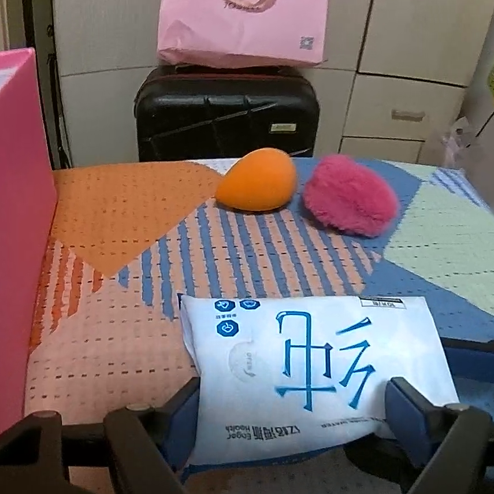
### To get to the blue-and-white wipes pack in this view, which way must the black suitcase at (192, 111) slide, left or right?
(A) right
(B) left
A

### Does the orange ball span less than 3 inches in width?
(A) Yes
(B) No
A

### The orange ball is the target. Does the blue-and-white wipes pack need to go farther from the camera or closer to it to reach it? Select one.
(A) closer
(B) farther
B

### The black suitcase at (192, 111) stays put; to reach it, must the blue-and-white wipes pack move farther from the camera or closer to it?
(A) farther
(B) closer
A

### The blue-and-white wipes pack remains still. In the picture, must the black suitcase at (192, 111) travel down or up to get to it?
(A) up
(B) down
B

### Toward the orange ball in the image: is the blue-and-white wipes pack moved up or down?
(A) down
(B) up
B

